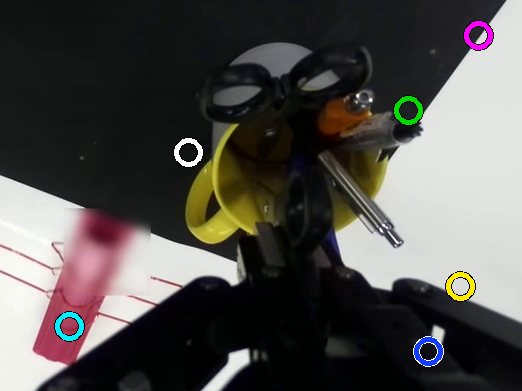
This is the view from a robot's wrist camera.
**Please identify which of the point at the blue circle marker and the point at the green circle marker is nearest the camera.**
I'd say the point at the blue circle marker.

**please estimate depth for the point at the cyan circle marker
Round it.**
It's about 35 centimeters away.

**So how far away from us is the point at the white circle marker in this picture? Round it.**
About 30 centimeters.

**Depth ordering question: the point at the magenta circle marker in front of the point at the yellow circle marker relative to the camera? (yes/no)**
yes

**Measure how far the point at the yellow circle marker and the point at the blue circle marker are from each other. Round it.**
Close to 32 centimeters.

